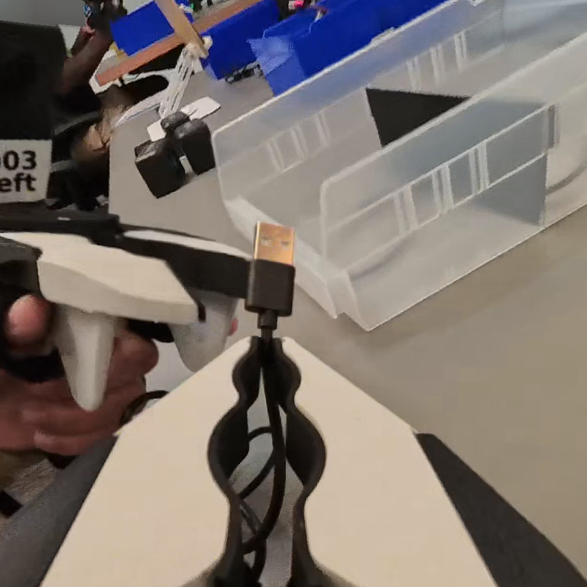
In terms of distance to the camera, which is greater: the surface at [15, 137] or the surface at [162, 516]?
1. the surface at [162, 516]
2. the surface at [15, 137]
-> 2
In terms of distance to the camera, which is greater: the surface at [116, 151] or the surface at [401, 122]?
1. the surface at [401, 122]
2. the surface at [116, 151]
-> 2
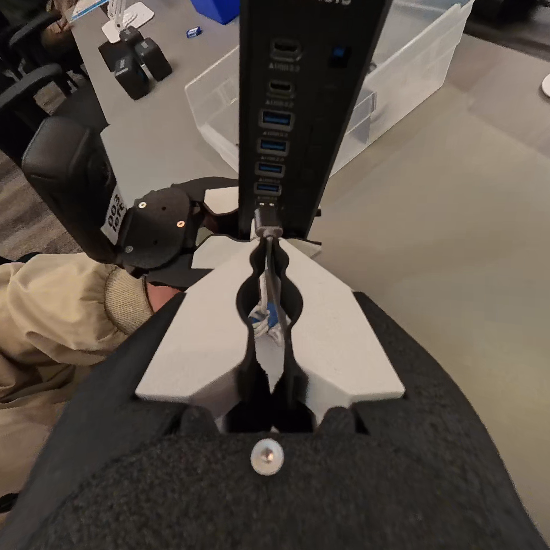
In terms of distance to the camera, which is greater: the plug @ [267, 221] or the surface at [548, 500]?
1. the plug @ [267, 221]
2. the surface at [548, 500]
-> 2
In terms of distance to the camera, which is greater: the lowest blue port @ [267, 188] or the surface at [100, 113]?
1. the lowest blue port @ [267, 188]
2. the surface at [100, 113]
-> 2
